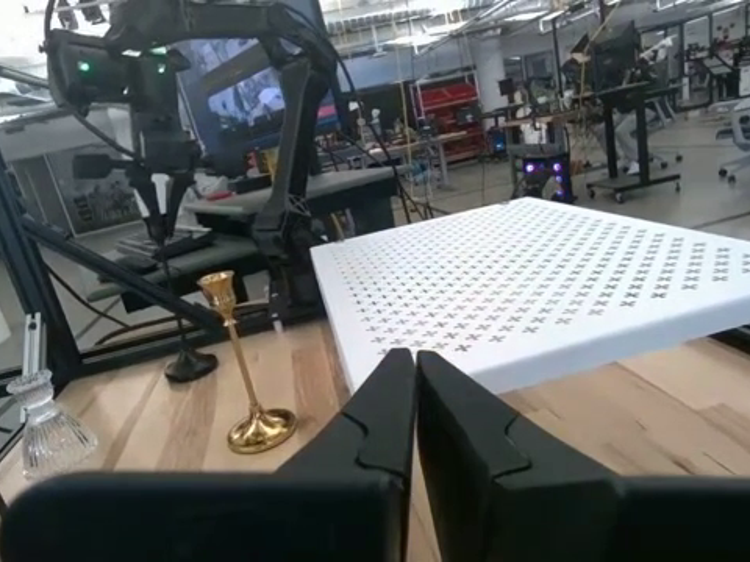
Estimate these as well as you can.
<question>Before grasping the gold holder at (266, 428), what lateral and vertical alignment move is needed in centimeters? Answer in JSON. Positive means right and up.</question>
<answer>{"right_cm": -10.5, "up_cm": -23.9}</answer>
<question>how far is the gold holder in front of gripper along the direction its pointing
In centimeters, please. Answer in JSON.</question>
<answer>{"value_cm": 30.4}</answer>
